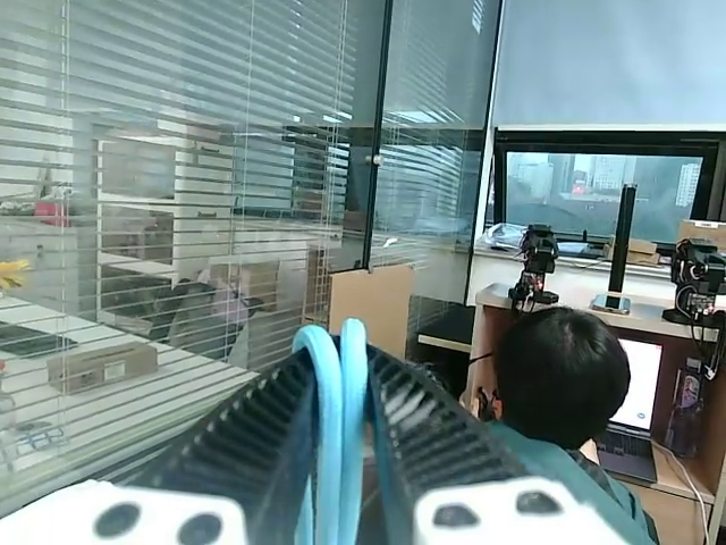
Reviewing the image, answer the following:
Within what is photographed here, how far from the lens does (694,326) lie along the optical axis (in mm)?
1180

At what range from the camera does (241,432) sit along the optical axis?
9.9cm

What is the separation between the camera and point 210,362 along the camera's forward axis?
38.98 inches

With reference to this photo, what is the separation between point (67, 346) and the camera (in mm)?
736

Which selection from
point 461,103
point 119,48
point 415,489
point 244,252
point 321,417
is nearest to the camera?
point 415,489

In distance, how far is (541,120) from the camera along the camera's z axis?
2.16 metres

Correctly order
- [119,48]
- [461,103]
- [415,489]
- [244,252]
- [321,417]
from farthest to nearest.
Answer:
[461,103] → [244,252] → [119,48] → [321,417] → [415,489]

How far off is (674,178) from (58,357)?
2.26 metres

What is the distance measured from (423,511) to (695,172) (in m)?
2.45

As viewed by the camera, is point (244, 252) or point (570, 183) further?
point (570, 183)

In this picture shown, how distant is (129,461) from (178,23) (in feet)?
2.33

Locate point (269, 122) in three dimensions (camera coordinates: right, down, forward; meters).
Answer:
(-0.174, -0.284, 1.020)

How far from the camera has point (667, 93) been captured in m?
1.96

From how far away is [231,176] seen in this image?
958mm

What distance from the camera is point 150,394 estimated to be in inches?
34.83

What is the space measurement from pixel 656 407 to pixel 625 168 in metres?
1.18

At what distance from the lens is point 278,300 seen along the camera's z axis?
1133 millimetres

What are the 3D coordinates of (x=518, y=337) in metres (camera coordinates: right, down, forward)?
(0.276, 0.123, 0.878)

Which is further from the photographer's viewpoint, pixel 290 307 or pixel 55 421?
pixel 290 307

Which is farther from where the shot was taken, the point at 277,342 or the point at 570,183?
the point at 570,183

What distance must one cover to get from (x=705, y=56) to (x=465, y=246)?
1.11 metres

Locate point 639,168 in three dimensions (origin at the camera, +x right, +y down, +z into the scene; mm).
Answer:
(1183, -406, 2169)

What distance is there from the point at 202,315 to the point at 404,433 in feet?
2.98
